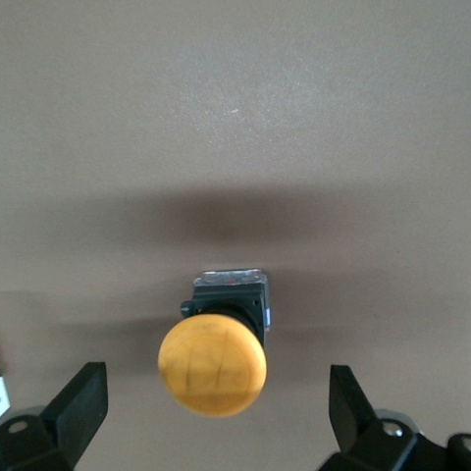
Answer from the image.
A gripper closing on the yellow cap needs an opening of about 38 millimeters.
